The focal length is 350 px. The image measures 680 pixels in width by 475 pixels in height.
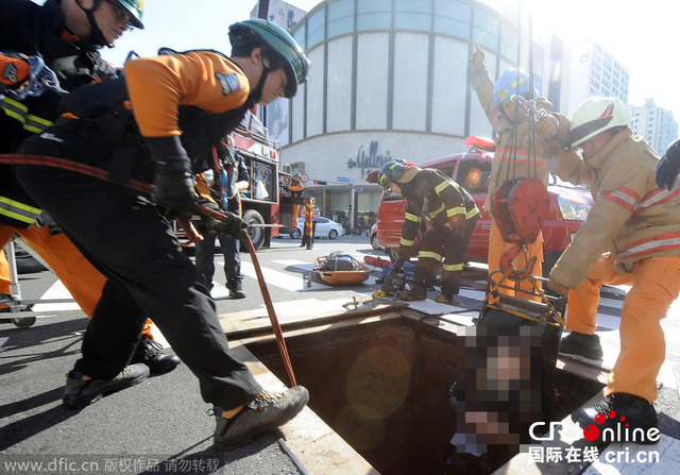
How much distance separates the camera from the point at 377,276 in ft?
19.0

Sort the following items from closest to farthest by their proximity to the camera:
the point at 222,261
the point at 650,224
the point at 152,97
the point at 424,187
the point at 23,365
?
the point at 152,97
the point at 650,224
the point at 23,365
the point at 424,187
the point at 222,261

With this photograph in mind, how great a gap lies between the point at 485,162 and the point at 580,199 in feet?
4.54

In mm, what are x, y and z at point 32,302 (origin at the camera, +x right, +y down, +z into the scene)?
(-2223, 468, 2510)

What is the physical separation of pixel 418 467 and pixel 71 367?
110 inches

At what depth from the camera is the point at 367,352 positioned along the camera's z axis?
9.17 feet

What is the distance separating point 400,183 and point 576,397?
258 centimetres

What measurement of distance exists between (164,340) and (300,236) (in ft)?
49.1

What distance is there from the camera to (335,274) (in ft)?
15.3

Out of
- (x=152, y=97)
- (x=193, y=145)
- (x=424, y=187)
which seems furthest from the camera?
(x=424, y=187)

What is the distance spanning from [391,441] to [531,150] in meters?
2.79

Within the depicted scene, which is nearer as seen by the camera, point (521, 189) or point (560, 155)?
point (521, 189)

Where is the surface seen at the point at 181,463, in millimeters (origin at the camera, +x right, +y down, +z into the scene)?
(-540, 770, 1182)

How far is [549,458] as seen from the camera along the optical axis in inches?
49.0

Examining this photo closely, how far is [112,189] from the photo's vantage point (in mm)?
1287

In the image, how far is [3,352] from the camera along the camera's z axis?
2.21 metres

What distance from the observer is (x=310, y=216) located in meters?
9.83

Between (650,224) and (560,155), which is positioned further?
(560,155)

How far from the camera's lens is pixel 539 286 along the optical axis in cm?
173

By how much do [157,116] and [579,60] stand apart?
57247 millimetres

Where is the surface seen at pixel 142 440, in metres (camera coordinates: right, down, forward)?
(-0.74, 0.76, 1.30)

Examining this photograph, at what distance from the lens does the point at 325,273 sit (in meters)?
4.68

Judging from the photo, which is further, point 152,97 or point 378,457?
point 378,457
